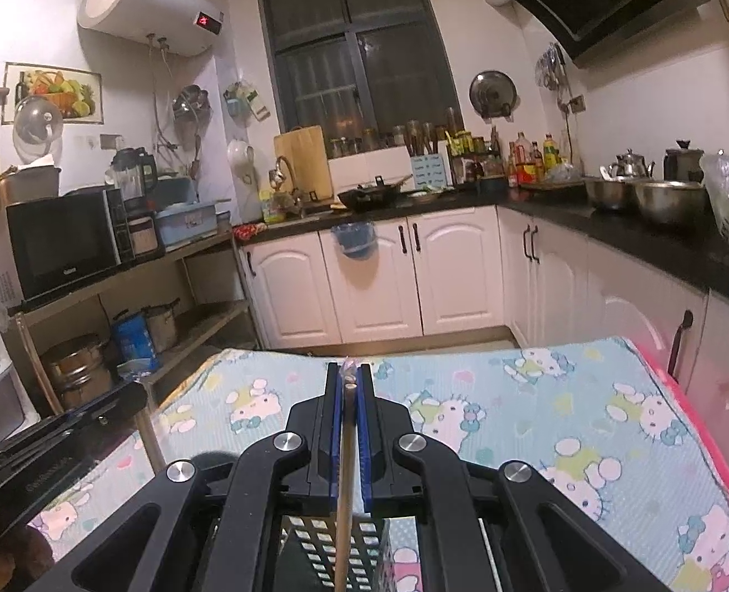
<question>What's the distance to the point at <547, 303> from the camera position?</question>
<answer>0.966 m</answer>
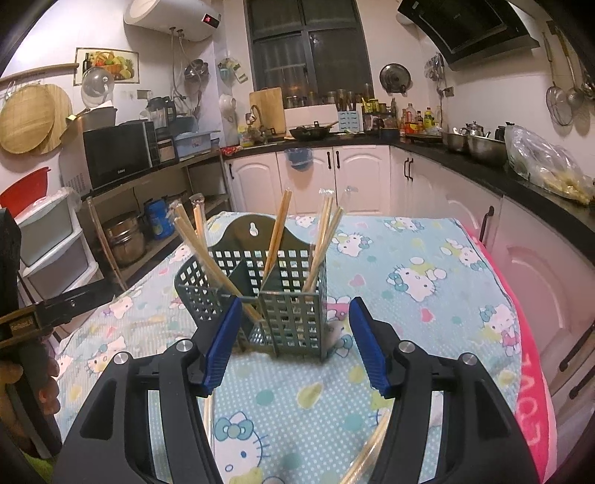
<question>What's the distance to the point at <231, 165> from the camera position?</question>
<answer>1.640 m</answer>
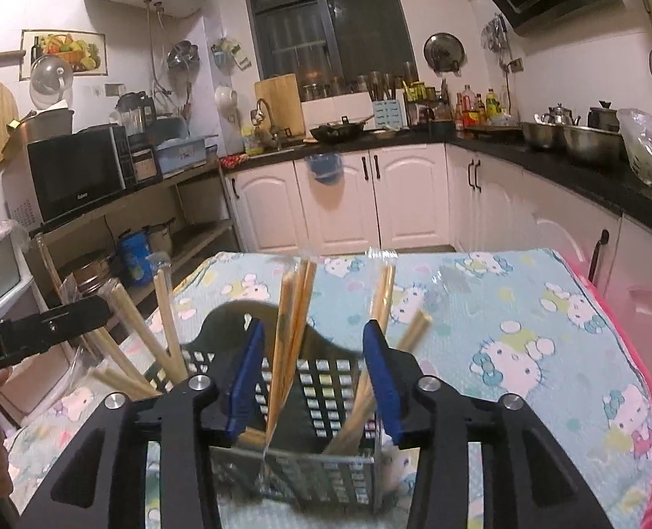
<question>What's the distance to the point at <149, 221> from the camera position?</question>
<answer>1.412 m</answer>
